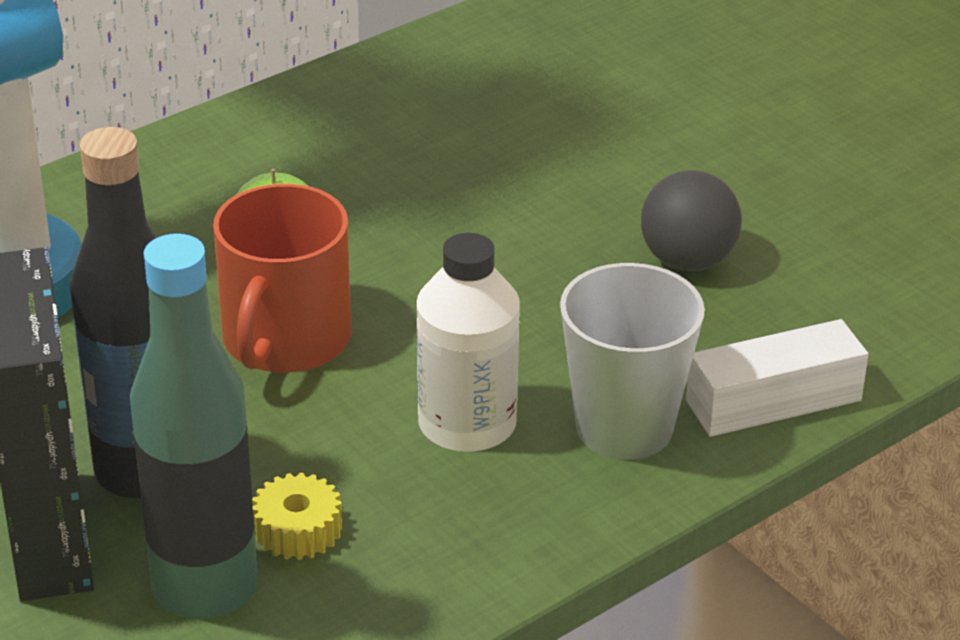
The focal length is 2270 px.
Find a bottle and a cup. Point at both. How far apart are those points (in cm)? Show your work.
Bottle: at (467, 349), depth ≈ 132.0 cm
Cup: at (629, 381), depth ≈ 131.5 cm
Gap across the image ≈ 9.6 cm
Depth gap = 132.0 - 131.5 = 0.5 cm
Distance = √(gap across the image² + depth gap²) = √(9.6² + 0.5²) = 9.6 cm
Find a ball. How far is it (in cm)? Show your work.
Position in the image: (691, 220)
Opposite edges: (641, 220), (741, 220)
Apparent size = 741 - 641 = 100 px
True size ≈ 6.5 cm
Depth = focal length × true size / apparent size = 2270 × 6.5 / 100 = 147.6 cm
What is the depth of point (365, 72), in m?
1.702
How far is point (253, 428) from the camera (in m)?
1.384
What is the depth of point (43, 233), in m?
1.451
